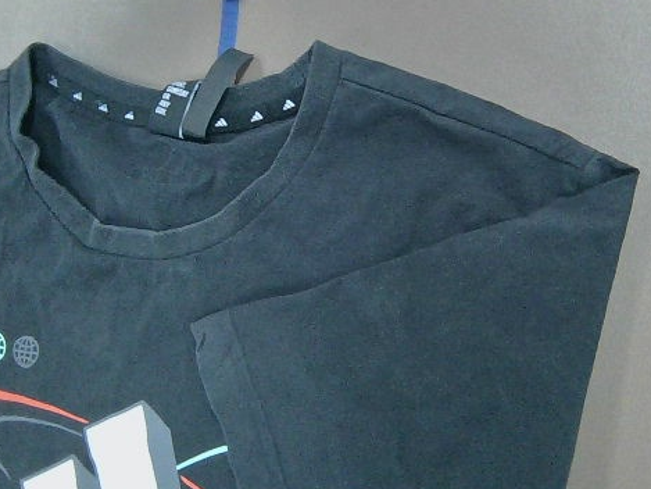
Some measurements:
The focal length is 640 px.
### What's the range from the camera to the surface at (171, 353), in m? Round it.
Approximately 0.34 metres.

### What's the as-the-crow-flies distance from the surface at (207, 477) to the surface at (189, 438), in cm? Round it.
Approximately 2 centimetres.

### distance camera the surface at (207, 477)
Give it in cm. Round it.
Approximately 32 centimetres.

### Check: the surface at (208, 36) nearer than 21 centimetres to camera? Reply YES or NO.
NO.

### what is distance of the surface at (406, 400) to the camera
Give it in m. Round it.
Approximately 0.30 metres.

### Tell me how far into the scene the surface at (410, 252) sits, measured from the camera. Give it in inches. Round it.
Approximately 12 inches.

